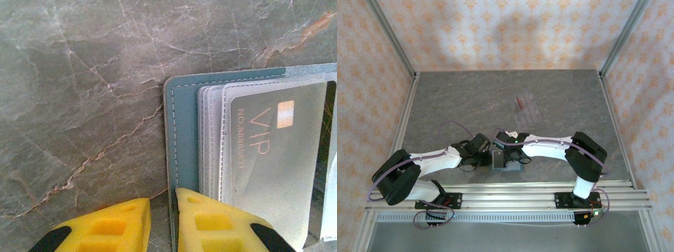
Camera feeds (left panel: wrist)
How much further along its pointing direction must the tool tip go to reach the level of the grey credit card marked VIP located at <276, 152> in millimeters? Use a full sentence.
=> Measured along the approach axis, the fingertips are short of the grey credit card marked VIP located at <276, 152> by 15 millimeters.
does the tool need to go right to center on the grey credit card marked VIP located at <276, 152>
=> Yep.
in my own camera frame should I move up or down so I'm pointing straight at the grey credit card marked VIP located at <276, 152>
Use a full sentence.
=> In image space, the end effector points at the grey credit card marked VIP located at <276, 152> after moving up.
